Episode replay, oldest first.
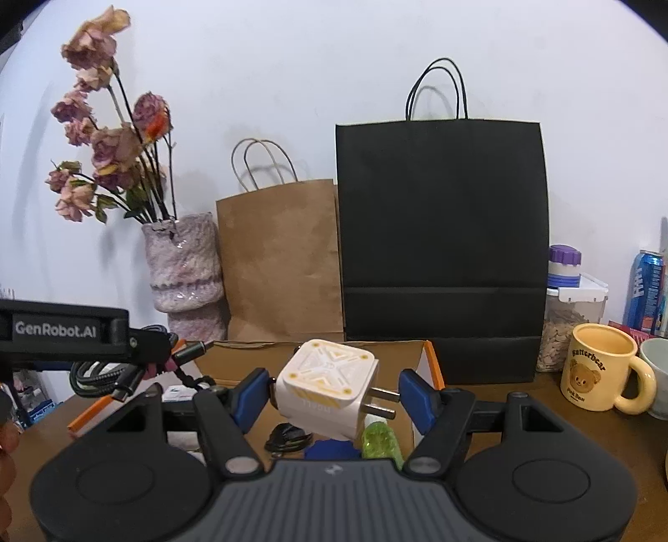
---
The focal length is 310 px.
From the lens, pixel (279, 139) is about 45 cm away.
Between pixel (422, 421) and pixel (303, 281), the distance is 35 cm.
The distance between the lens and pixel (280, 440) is 28 cm.
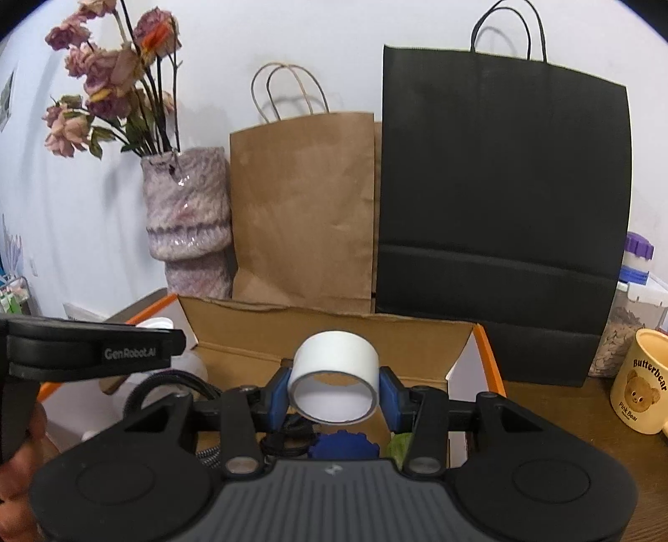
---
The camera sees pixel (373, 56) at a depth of 30 cm.
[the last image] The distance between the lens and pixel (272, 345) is 33 cm.
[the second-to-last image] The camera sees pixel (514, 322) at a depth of 33 cm.
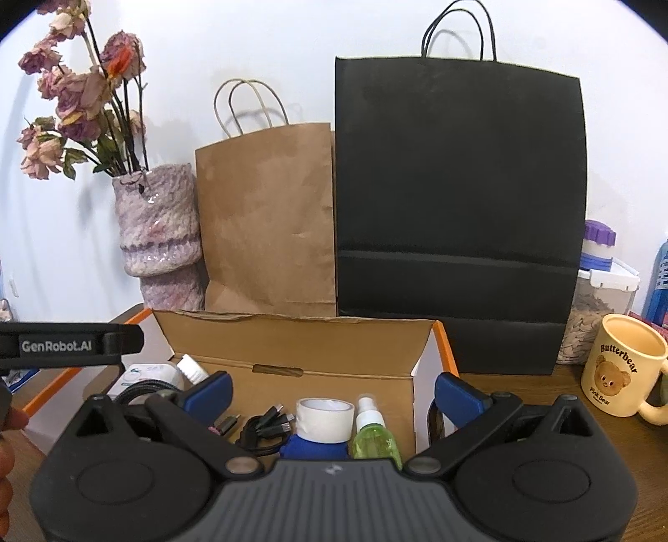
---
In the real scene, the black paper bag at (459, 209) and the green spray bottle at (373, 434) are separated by 21 cm, point to point.
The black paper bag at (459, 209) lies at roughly 26 cm from the camera.
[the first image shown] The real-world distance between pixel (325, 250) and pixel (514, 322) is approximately 27 cm.
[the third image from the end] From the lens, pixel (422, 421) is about 10 cm away.
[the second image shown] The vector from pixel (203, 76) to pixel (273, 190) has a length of 27 cm.
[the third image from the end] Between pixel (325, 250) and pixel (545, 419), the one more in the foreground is pixel (545, 419).
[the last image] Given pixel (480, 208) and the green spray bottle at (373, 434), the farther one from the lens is pixel (480, 208).
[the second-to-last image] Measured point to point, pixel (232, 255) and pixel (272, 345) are 19 cm apart.
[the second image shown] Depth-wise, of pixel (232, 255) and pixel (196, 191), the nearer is pixel (196, 191).
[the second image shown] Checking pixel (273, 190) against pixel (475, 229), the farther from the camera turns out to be pixel (273, 190).
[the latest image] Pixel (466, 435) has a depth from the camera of 7 cm.
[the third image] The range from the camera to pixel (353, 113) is 25 cm.
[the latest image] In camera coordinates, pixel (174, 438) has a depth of 7 cm.
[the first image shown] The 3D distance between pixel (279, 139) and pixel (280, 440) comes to 43 cm.
